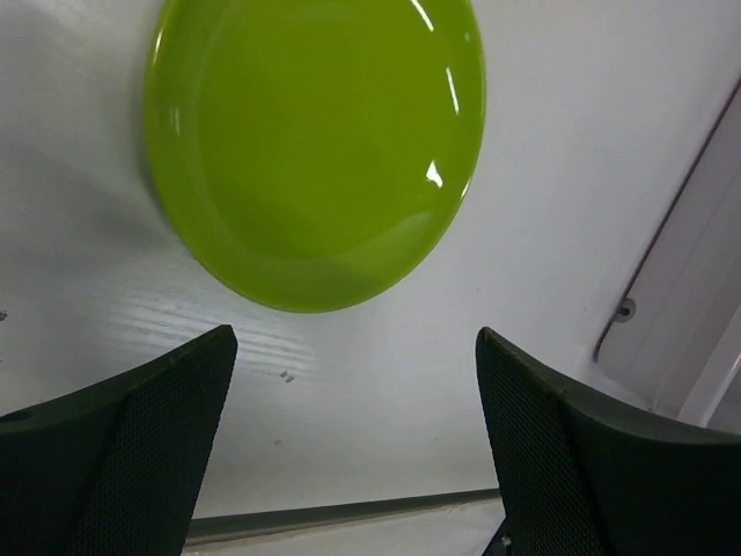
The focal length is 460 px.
Which of the metal strip @ x=625, y=307 and the lime green plate @ x=314, y=139 has the smaller distance to the fingertips?
Answer: Of the lime green plate @ x=314, y=139 and the metal strip @ x=625, y=307, the fingertips are closer to the lime green plate.
